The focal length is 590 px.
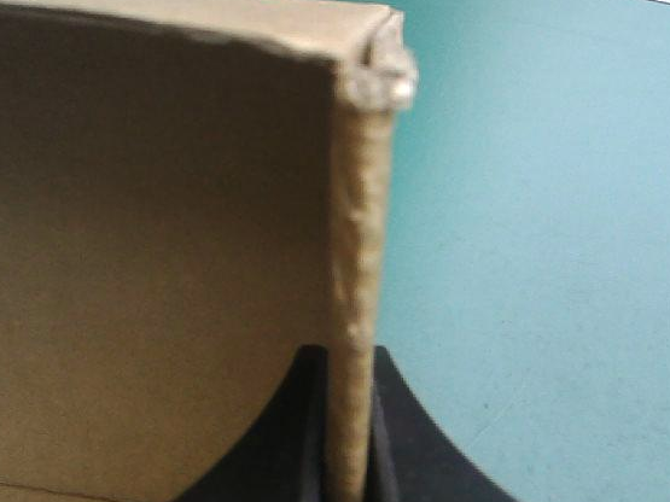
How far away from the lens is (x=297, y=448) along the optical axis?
3.23 inches

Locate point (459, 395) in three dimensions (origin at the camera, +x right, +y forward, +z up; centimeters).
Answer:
(4.9, 23.7, -5.7)

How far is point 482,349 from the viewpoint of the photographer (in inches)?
9.72

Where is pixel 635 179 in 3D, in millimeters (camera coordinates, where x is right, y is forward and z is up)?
(146, 291, 35)

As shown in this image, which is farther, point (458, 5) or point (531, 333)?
point (458, 5)

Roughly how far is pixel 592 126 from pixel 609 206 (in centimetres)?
5.2

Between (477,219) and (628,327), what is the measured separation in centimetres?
7.8

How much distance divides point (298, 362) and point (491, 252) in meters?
0.181

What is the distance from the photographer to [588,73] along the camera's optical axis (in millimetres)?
332

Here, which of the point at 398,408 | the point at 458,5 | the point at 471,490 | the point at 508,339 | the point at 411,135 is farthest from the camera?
the point at 458,5

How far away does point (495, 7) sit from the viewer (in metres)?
0.365

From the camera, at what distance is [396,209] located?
0.285 meters

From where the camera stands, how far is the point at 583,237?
27.4 centimetres

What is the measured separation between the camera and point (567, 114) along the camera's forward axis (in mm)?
316

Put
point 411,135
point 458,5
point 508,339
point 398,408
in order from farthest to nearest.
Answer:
point 458,5 > point 411,135 > point 508,339 > point 398,408

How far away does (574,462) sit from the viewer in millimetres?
223

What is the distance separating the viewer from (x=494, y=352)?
0.807 feet

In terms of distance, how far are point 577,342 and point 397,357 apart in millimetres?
74

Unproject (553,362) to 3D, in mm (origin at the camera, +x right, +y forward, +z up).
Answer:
(88, 243, -45)

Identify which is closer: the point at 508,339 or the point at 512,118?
the point at 508,339

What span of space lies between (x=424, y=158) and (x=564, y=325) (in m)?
0.106

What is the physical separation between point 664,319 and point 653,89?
14.1cm
